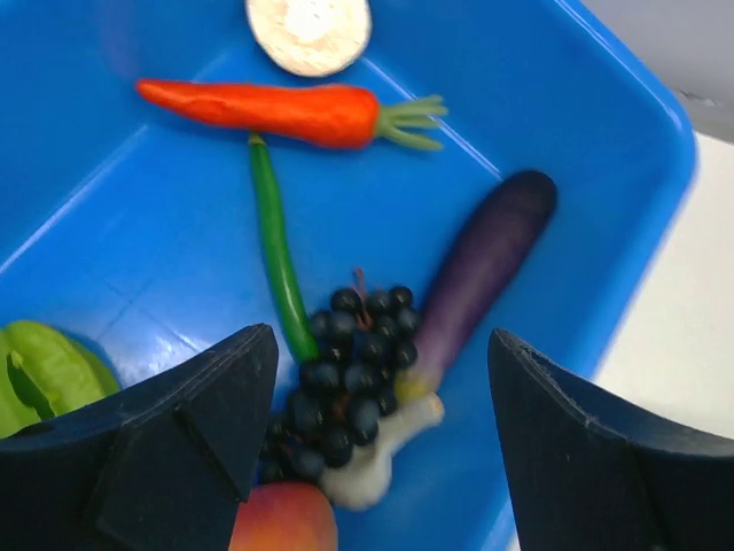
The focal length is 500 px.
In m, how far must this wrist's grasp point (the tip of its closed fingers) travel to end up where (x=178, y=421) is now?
0.07

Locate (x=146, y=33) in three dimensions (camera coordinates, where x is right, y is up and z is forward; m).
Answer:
(-0.119, 0.130, 0.275)

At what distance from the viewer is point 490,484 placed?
0.22 m

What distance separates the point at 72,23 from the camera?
229 millimetres

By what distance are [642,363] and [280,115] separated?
33.8cm

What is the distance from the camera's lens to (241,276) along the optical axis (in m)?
0.32

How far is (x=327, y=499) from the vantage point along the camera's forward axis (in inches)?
10.52

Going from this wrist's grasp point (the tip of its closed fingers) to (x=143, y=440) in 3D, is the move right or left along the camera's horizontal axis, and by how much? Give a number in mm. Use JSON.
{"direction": "left", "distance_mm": 38}

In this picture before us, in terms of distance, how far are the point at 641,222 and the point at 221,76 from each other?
0.28 m

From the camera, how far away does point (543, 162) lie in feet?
1.16

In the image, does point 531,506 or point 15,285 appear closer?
point 531,506

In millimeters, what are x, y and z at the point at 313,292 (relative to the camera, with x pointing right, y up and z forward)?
(-34, -11, 327)

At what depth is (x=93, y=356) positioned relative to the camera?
0.884 feet

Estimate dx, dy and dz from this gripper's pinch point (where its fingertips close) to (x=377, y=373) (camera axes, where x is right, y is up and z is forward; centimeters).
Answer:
(0.2, -3.6, 12.6)

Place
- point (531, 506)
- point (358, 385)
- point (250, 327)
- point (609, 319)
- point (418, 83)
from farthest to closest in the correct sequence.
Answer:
point (418, 83)
point (358, 385)
point (609, 319)
point (250, 327)
point (531, 506)

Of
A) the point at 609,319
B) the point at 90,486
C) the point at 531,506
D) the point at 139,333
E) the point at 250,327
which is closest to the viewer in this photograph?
the point at 90,486

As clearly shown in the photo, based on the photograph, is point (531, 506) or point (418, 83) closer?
point (531, 506)

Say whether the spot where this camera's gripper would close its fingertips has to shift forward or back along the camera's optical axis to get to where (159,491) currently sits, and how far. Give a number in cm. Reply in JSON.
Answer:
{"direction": "back", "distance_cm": 6.8}

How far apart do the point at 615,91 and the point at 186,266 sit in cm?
27.9

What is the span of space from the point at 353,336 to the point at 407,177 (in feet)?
0.44

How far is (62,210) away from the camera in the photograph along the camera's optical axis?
29.8cm

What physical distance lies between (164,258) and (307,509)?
0.17 m

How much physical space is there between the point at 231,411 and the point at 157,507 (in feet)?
0.11

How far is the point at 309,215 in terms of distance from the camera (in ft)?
1.11

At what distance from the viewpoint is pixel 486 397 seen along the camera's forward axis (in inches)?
10.47

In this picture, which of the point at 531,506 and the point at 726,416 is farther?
the point at 726,416

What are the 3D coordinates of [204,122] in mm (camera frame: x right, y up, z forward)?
(-97, 92, 306)
